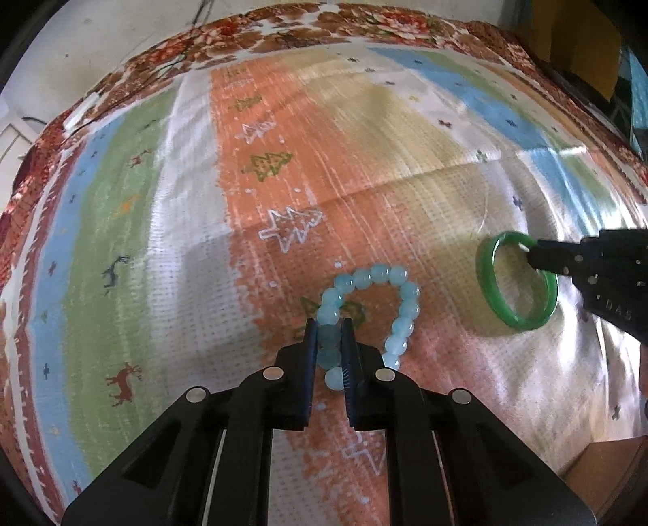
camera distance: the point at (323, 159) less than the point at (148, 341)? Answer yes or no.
No.
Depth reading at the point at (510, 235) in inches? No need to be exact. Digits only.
6
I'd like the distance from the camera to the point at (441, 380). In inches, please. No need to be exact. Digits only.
4
